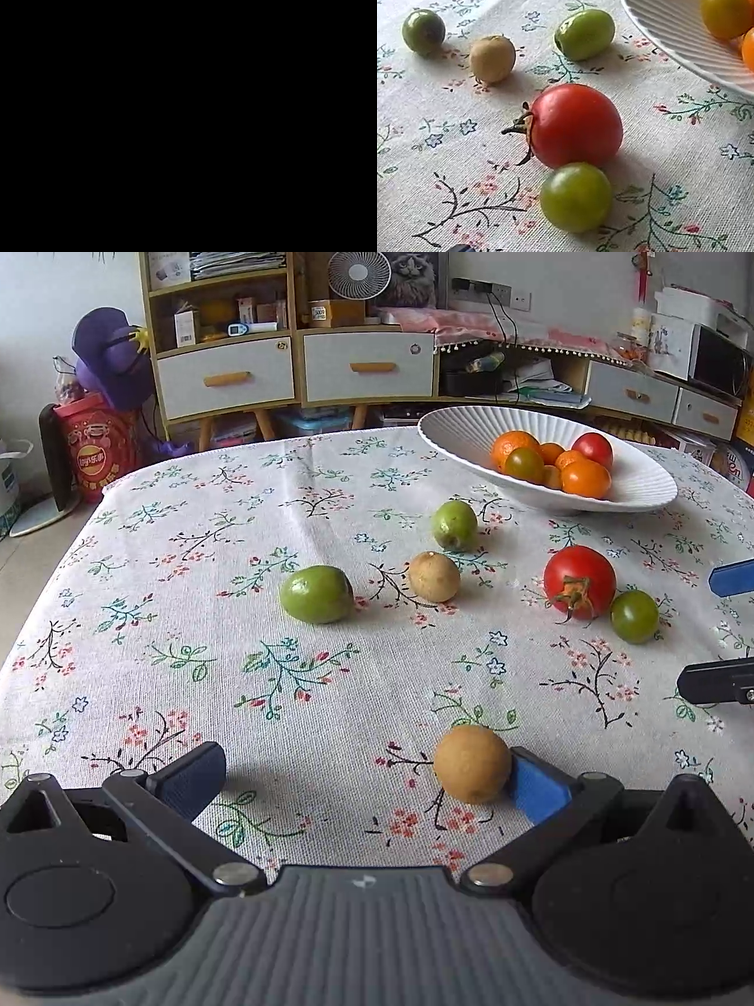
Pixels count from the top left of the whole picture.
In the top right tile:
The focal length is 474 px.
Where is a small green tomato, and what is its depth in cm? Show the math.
Location: (576, 196)
Endpoints: (541, 208), (611, 190)
Size in the image = sqrt((611 - 541)**2 + (208 - 190)**2) = 72 px
Real size ~ 2.7 cm
Depth = focal length * real size / size in the image = 474 * 2.7 / 72 = 17.8 cm
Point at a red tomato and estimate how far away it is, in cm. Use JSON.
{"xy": [575, 124], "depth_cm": 18.5}
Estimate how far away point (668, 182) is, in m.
0.201
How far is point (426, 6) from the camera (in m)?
0.309
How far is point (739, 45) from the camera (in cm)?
25.6
